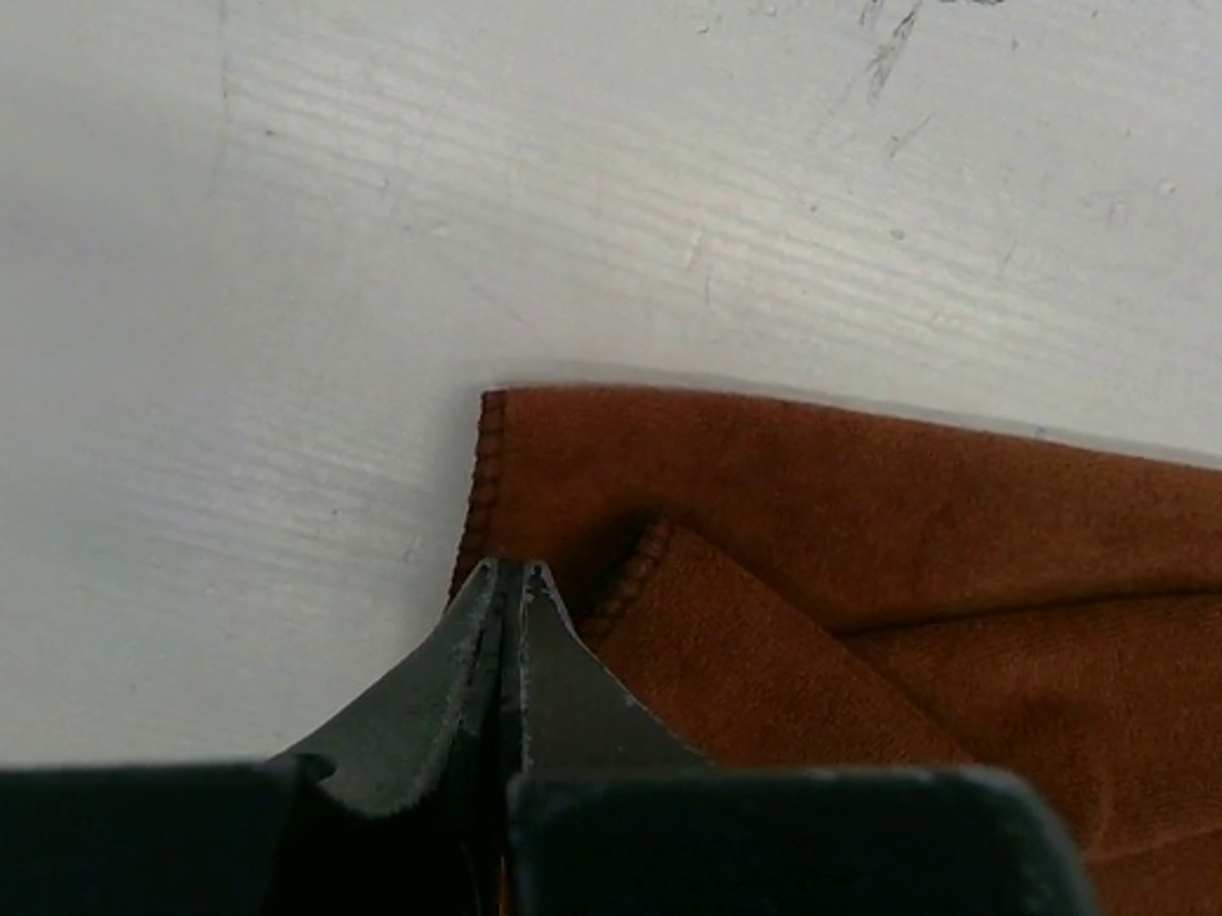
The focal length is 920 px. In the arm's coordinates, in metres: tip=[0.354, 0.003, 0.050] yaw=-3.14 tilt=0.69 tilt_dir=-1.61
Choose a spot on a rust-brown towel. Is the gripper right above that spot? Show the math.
Rust-brown towel: pixel (820, 585)
Where the gripper would land: (515, 522)
Error right in the picture ≈ 0.062 m
Error up in the picture ≈ -0.013 m
Picture right, in the arm's axes = (cos(yaw), sin(yaw)) = (cos(-3.14), sin(-3.14)) = (-1.000, -0.002)
Picture up, in the arm's axes = (-sin(yaw), cos(yaw)) = (0.002, -1.000)
Move = error right · picture right + error up · picture up = 0.062 · (-1.000, -0.002) + (-0.013) · (0.002, -1.000) = (-0.062, 0.013) m
New position = tip + move = (0.354, 0.003) + (-0.062, 0.013) = (0.292, 0.016) m
Distance to move = √((-0.062)² + 0.013²) = 0.063 m
Lined up (within 0.02 m)? 0.063 ≥ 0.02, so no
